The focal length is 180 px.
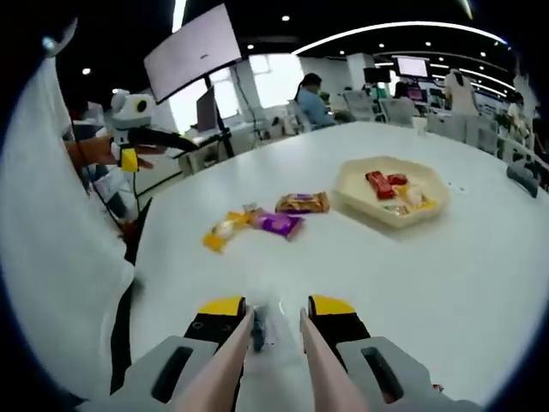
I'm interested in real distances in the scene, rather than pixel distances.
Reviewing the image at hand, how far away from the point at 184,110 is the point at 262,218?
452.0 centimetres

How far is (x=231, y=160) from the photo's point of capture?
66.1 centimetres

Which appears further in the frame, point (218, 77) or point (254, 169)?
point (218, 77)

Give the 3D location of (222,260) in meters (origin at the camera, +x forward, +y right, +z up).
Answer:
(0.230, -0.074, -0.065)

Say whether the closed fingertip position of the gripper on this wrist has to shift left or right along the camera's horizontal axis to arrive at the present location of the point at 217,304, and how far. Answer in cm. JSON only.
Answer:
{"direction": "left", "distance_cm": 4.4}

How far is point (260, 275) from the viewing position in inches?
7.80

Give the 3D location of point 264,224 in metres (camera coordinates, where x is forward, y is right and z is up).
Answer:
(0.259, -0.018, -0.018)

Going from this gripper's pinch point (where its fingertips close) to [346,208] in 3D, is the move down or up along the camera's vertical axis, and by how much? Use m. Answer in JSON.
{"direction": "up", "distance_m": 0.061}

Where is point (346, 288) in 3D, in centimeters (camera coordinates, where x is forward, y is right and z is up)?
(15.9, 6.8, -7.6)

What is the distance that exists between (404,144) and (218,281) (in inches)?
25.78

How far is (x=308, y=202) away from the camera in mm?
273

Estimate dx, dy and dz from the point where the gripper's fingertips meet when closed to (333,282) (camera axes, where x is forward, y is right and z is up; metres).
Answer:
(0.041, 0.045, -0.016)

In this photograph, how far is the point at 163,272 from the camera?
0.23 meters

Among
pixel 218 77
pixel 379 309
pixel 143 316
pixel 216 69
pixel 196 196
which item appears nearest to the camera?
pixel 379 309

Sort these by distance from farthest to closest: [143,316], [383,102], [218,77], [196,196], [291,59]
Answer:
[291,59], [218,77], [383,102], [196,196], [143,316]

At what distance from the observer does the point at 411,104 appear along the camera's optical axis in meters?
1.33

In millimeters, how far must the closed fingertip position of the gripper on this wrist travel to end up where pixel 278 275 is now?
67

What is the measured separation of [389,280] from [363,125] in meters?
0.92

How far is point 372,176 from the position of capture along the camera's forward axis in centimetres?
29.3

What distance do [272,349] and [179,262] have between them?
0.633 ft

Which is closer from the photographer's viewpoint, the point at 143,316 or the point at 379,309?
the point at 379,309

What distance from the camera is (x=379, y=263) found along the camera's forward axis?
0.561ft

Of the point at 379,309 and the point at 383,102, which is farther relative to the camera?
the point at 383,102

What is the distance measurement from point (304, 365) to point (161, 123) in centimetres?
478.6

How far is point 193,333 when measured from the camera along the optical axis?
60 millimetres

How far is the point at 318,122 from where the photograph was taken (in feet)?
5.65

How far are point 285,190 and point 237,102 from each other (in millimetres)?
4747
